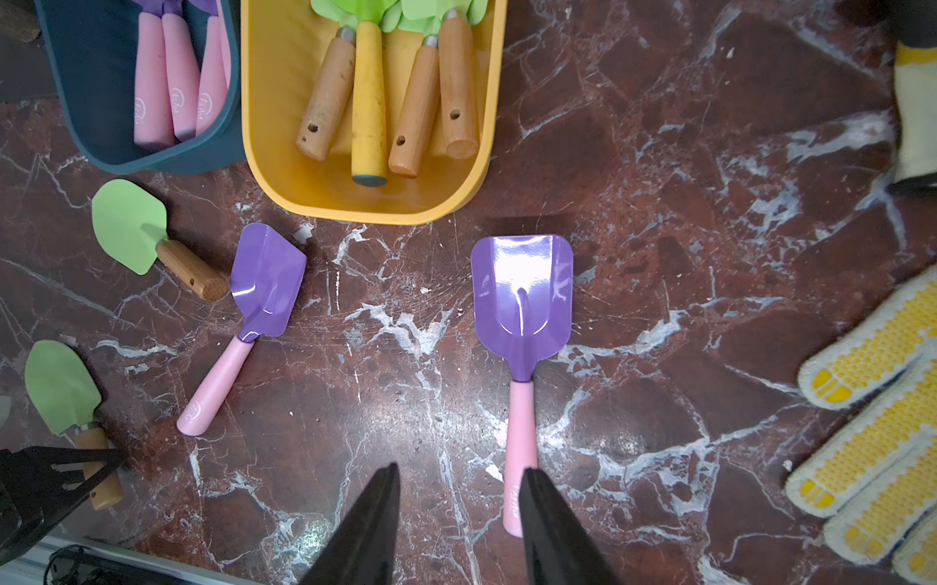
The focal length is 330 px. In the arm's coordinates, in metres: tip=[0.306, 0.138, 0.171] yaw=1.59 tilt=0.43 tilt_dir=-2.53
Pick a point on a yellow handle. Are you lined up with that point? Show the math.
Yellow handle: at (369, 116)
Where the gripper would land: (512, 344)
Offset right in the picture ≈ -0.100 m
Offset up in the picture ≈ 0.150 m
Picture right, in the arm's axes = (cos(yaw), sin(yaw)) = (cos(1.59), sin(1.59)) = (-0.019, 1.000)
Picture up, in the arm's axes = (-sin(yaw), cos(yaw)) = (-1.000, -0.019)
Move = offset right × picture right + offset up × picture up = -0.100 × (-0.019, 1.000) + 0.150 × (-1.000, -0.019) = (-0.148, -0.103) m
Goal = tip + move = (0.306, 0.138) + (-0.148, -0.103) = (0.158, 0.035) m
Length of the move = √((-0.148)² + (-0.103)²) = 0.180 m
Lined up (within 0.02 m)? 0.180 ≥ 0.02, so no
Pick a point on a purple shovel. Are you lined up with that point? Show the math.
Purple shovel: at (522, 266)
Where the gripper would land: (512, 344)
Offset right in the picture ≈ 0.007 m
Offset up in the picture ≈ 0.054 m
Picture right, in the arm's axes = (cos(yaw), sin(yaw)) = (cos(1.59), sin(1.59)) = (-0.019, 1.000)
Picture up, in the arm's axes = (-sin(yaw), cos(yaw)) = (-1.000, -0.019)
Move = offset right × picture right + offset up × picture up = 0.007 × (-0.019, 1.000) + 0.054 × (-1.000, -0.019) = (-0.054, 0.006) m
Goal = tip + move = (0.306, 0.138) + (-0.054, 0.006) = (0.252, 0.144) m
Length of the move = √((-0.054)² + 0.006²) = 0.054 m
Lined up (within 0.02 m)? 0.054 ≥ 0.02, so no
